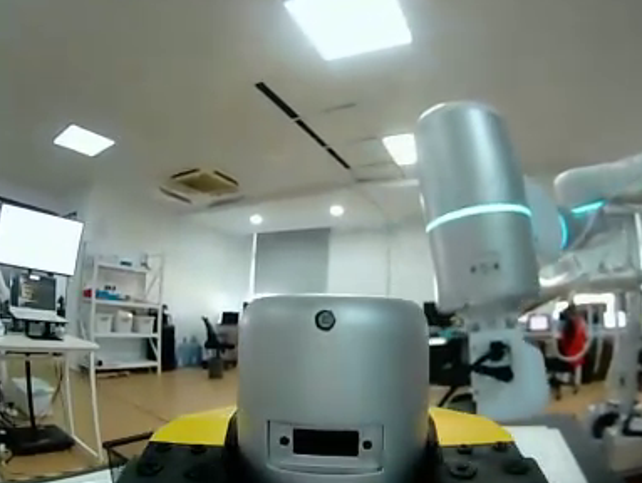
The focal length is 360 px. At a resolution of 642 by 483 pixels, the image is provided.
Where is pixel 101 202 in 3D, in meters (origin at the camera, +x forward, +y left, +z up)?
(4.395, 3.162, 0.598)

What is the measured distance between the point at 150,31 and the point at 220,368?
14.699 feet

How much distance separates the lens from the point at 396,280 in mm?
5347

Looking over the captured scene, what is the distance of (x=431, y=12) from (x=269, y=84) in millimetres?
1321

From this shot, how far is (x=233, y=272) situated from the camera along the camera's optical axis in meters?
6.451

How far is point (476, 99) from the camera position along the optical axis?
2.489m

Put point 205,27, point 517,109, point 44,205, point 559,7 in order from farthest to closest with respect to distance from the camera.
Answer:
point 44,205 > point 517,109 > point 205,27 > point 559,7

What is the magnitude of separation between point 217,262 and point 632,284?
598.0cm

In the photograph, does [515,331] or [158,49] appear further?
[158,49]

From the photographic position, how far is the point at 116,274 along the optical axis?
14.921ft

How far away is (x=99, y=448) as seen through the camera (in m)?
1.509

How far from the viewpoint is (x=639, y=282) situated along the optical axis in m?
1.370

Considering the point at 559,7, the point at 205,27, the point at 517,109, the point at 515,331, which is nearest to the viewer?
the point at 515,331

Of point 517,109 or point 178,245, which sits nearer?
point 517,109

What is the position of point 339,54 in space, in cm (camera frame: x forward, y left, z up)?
(206.3, -10.6, 120.7)

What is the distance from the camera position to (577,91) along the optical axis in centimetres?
207.3

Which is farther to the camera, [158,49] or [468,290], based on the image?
[158,49]

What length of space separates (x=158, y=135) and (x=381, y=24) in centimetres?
242.2

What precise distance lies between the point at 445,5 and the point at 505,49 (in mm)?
569

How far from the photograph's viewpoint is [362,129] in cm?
314.2

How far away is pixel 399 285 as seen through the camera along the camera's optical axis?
5.303 m

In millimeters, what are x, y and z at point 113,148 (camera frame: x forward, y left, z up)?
(3372, 2313, 1053)

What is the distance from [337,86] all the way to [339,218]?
3167 mm
